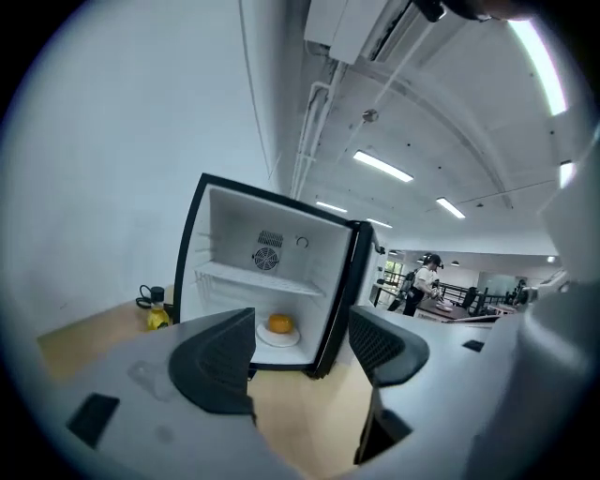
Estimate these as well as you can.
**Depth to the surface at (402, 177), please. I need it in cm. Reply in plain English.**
Measured from the camera, the surface at (402, 177) is 204.2 cm away.

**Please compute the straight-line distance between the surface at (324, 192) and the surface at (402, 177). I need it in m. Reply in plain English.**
The surface at (324, 192) and the surface at (402, 177) are 2.784 m apart.

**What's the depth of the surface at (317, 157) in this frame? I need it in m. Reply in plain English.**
Seen from the camera, the surface at (317, 157) lies at a depth of 3.263 m.

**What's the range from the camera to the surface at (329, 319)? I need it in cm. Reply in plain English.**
The estimated depth of the surface at (329, 319) from the camera is 34.1 cm.

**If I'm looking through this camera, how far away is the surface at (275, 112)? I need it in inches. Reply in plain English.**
The distance from the camera to the surface at (275, 112) is 48.8 in.

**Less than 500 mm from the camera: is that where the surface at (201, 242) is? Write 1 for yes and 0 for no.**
1

